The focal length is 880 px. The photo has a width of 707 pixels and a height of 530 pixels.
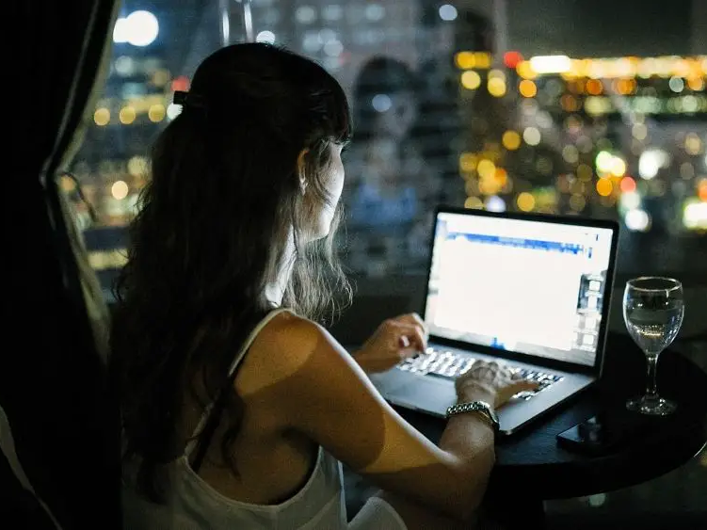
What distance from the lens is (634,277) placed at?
7.82 feet

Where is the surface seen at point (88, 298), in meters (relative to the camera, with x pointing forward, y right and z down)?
(2.11, -0.63, 0.08)

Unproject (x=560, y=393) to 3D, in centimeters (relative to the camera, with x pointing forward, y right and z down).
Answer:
(145, 34, 21)

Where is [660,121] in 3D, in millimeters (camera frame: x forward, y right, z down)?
(2489, 870, -406)

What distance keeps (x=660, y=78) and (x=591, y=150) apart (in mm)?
268

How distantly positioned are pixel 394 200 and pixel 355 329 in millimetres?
406

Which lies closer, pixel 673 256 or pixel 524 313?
pixel 524 313

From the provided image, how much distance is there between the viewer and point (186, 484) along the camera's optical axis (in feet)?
3.83

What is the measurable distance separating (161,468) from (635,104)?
5.92 feet

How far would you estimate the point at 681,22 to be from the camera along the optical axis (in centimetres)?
239

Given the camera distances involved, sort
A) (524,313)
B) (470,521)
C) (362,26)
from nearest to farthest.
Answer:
(470,521) < (524,313) < (362,26)

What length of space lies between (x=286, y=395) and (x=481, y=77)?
158 cm

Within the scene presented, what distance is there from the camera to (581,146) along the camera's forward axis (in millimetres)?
2533

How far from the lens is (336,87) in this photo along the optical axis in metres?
1.25

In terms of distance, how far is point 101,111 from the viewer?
251 centimetres

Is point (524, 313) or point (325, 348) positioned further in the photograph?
point (524, 313)

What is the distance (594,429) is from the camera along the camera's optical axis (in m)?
1.32

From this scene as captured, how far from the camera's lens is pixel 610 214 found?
2.53m

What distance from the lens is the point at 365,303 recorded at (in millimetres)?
2367

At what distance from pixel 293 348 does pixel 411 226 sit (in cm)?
144

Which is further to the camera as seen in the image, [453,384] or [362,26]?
[362,26]

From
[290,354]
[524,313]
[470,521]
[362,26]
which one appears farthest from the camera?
[362,26]

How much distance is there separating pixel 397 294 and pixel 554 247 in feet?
2.70
